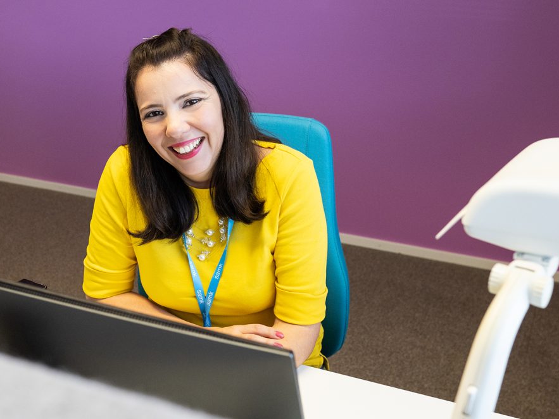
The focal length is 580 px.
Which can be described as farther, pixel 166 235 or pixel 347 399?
pixel 166 235

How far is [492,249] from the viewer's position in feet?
8.72

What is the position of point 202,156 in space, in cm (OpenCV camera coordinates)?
(-15, -11, 116)

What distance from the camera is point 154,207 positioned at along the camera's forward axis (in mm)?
1184

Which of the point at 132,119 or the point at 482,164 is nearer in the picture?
the point at 132,119

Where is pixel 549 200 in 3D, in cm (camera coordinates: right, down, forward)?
(22, -1, 49)

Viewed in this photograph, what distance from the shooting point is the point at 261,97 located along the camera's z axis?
280 centimetres

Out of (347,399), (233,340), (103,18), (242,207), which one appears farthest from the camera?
(103,18)

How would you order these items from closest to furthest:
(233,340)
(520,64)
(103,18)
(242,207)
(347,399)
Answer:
(233,340) → (347,399) → (242,207) → (520,64) → (103,18)

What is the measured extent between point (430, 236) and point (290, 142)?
1.65m

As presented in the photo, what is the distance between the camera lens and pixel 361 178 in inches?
109

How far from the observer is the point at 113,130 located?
3.26 m

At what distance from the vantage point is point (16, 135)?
11.7 feet

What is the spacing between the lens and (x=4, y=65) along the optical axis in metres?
3.38

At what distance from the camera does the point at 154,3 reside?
2833mm

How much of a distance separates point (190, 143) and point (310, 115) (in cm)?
168

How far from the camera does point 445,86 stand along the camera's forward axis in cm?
246

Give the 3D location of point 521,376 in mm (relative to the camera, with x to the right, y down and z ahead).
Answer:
(857, 592, 2087)

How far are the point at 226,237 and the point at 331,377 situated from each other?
36cm

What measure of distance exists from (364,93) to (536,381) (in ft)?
4.42

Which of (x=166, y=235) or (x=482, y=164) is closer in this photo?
(x=166, y=235)

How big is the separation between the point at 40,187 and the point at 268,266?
9.45 ft

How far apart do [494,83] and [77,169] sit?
2.38 m
